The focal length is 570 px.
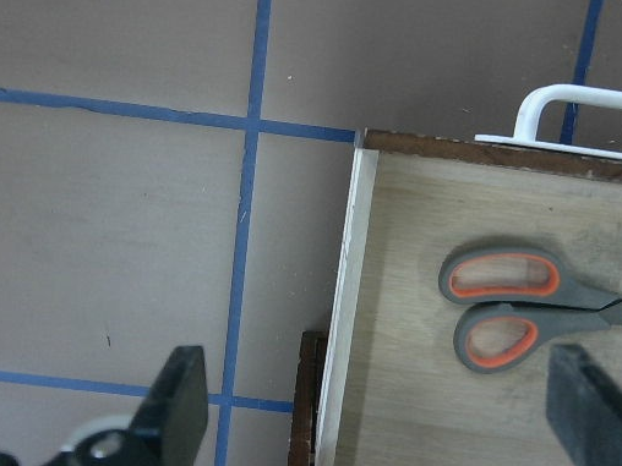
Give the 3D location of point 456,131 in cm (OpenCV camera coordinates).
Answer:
(11.2, -7.8, 43.3)

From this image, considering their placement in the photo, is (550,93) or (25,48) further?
(25,48)

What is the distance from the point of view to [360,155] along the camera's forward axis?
282 millimetres

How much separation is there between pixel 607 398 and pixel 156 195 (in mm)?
393

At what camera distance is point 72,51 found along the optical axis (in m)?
0.429

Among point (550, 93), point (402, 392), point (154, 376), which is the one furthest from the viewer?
point (154, 376)

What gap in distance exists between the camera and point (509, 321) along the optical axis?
0.342 meters

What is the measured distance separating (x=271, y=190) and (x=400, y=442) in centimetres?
20.7

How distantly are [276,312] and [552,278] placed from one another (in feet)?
0.750

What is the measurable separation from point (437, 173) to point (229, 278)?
21.2cm

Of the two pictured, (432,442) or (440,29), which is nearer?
(432,442)

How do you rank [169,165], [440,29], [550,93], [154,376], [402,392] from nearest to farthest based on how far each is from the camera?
[550,93], [402,392], [440,29], [169,165], [154,376]

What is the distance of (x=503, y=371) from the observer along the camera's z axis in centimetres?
34.8

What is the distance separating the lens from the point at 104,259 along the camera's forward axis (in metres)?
0.471

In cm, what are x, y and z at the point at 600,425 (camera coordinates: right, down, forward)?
(5.7, 3.8, 11.2)

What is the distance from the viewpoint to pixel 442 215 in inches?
13.14

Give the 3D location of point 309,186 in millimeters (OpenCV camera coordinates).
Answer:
(-1, -37, 449)

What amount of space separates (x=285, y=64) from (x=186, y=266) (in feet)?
0.589

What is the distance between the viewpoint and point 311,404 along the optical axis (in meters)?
0.374

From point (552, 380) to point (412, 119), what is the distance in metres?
0.319

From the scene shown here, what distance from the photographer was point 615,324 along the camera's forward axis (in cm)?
34.1

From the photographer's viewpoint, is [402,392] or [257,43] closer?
[402,392]

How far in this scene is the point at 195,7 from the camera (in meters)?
0.417
